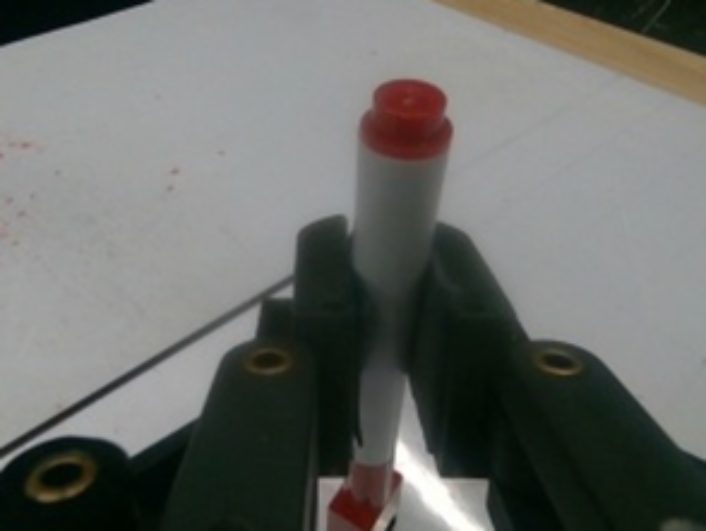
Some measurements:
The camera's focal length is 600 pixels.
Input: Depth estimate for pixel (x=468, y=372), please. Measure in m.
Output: approximately 0.078 metres
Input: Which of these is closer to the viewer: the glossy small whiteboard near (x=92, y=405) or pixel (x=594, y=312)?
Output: the glossy small whiteboard near (x=92, y=405)
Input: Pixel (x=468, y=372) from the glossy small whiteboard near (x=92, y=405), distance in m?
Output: approximately 0.138 metres
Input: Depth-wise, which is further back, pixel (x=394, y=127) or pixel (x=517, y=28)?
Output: pixel (x=517, y=28)
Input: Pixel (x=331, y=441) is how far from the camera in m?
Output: approximately 0.080 metres
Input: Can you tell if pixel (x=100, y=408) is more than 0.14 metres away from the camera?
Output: yep
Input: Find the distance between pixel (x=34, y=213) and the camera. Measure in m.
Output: approximately 0.244 metres
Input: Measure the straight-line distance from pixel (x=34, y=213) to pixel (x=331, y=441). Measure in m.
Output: approximately 0.214 metres
